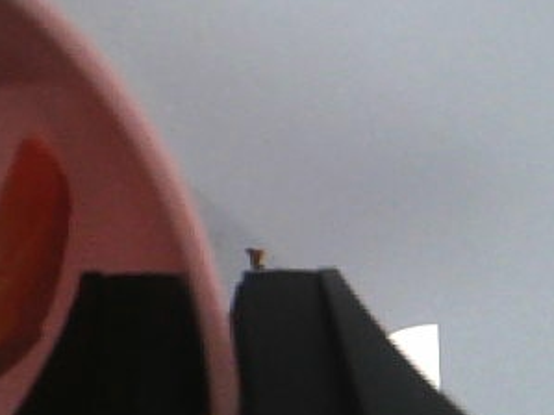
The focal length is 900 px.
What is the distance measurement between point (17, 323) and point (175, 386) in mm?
75

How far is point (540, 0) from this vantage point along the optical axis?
16.7cm

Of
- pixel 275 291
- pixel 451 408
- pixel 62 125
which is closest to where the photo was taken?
pixel 451 408

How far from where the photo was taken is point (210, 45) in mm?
159

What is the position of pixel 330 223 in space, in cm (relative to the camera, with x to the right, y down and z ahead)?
(1.0, 0.3, 16.6)

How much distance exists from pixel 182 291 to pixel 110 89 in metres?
0.062

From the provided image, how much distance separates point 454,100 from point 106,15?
0.213 ft

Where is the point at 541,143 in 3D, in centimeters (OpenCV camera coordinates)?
(4.8, -1.2, 17.0)

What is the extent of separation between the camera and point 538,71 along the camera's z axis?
0.168 m

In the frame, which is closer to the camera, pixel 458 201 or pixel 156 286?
pixel 156 286

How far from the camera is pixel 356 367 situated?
0.090 meters

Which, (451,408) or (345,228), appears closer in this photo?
(451,408)

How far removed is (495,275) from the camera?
0.171 meters

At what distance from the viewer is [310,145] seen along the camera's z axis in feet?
0.538

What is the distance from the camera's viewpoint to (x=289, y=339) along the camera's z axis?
98mm

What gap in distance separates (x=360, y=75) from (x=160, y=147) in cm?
3.9

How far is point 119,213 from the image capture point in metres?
0.155

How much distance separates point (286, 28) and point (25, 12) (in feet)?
0.152

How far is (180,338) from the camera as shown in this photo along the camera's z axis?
0.312 feet

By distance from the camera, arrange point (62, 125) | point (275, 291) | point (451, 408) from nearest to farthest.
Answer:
point (451, 408) < point (275, 291) < point (62, 125)

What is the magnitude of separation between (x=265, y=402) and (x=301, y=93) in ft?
0.275

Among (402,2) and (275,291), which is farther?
(402,2)

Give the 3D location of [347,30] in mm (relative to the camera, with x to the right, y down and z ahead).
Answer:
(13, -32, 163)
